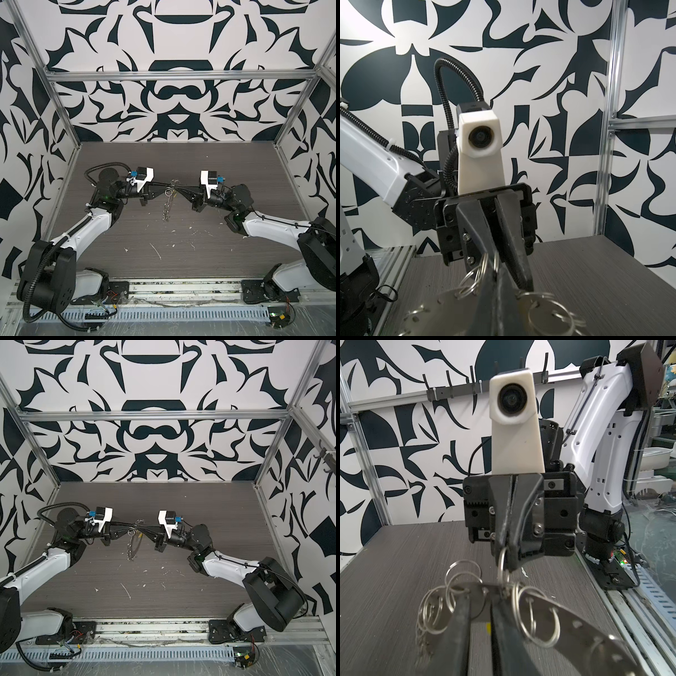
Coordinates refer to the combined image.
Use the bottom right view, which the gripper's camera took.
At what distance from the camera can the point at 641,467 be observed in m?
0.853

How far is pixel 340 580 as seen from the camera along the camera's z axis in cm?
48.8

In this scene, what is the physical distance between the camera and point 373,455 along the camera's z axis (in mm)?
684

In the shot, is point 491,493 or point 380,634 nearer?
point 491,493

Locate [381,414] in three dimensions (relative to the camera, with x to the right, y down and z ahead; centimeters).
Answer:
(-47.4, -33.0, 62.7)

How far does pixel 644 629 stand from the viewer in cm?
40.1

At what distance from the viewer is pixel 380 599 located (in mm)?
437

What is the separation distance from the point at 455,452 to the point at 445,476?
0.352 feet

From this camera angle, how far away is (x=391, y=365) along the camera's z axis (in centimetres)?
56.6

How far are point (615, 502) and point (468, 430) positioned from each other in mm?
512

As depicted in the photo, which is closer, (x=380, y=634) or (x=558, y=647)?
(x=558, y=647)

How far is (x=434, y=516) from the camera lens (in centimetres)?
81.7

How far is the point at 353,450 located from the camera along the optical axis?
0.628 metres

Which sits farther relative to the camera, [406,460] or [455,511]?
[455,511]

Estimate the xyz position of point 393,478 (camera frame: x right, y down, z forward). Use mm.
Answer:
(-487, -120, 729)

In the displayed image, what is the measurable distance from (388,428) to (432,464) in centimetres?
20.5

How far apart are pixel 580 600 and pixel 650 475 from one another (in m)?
0.651
